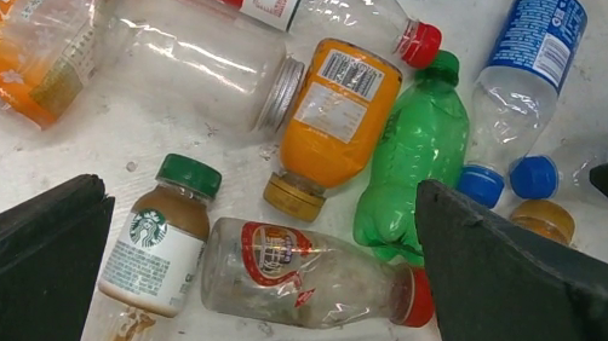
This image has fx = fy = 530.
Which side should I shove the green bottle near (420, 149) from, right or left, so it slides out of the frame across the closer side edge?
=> left
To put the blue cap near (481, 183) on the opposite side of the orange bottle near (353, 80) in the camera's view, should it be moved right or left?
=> left
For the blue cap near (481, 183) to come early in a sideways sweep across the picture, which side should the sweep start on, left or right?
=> right
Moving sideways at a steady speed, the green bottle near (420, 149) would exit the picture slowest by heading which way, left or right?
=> left
